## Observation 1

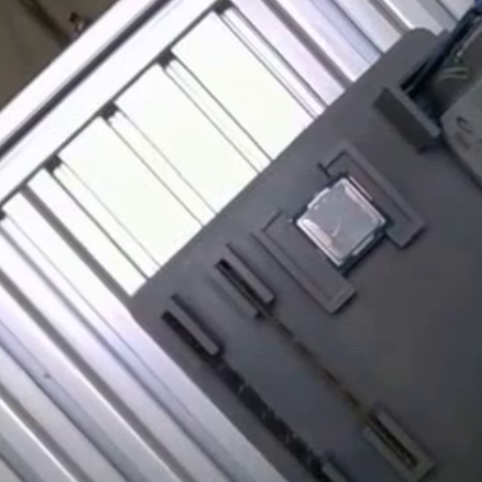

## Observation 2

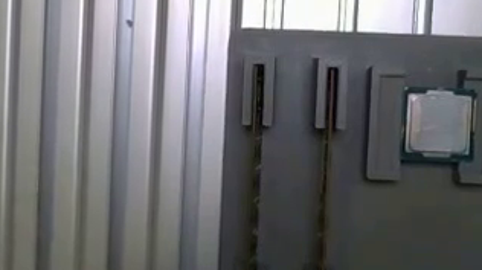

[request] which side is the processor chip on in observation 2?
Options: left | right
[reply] right
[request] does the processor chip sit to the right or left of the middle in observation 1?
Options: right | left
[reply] right
